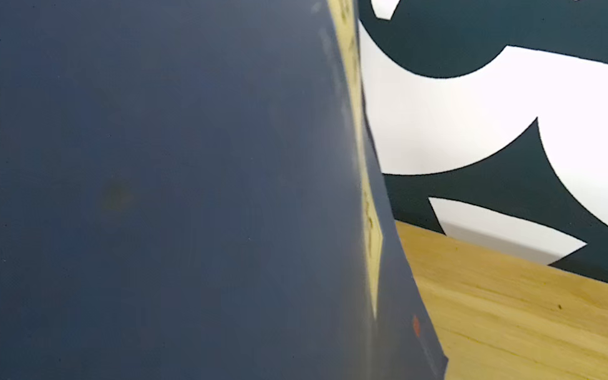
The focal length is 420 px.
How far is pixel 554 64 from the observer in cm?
24.1

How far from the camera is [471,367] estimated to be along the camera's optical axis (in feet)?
0.561

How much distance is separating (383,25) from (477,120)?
3.56 inches

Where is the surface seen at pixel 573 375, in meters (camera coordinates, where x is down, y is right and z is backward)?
(0.073, 0.113, -0.167)

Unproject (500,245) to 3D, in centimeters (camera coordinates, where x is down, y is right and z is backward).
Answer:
(4.2, 15.9, -32.4)

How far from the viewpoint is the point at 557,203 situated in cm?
28.5

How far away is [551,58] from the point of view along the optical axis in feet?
0.787

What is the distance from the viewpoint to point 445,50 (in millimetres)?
267

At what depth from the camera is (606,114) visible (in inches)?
9.48

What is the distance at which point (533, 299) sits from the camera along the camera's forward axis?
19.6cm

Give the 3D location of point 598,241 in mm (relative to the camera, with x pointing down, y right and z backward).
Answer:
(35, 216, -284)

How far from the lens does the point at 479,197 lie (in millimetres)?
312

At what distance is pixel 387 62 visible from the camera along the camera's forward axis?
0.290m
